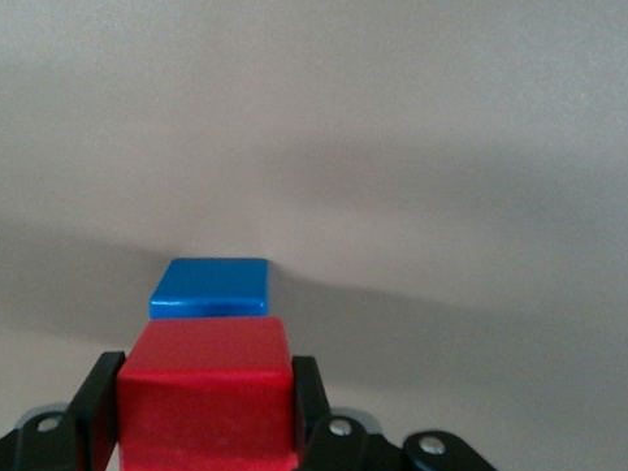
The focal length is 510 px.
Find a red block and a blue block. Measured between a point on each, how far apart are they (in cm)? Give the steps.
Red block: pixel (202, 398), depth ≈ 13.8 cm
Blue block: pixel (209, 289), depth ≈ 22.0 cm
Gap in the image plane ≈ 1.6 cm
Depth gap = 22.0 - 13.8 = 8.2 cm
Distance = √(gap in the image plane² + depth gap²) = √(1.6² + 8.2²) = 8.4 cm
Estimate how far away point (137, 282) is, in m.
0.262
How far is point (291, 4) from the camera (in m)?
0.224
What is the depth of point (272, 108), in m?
0.236
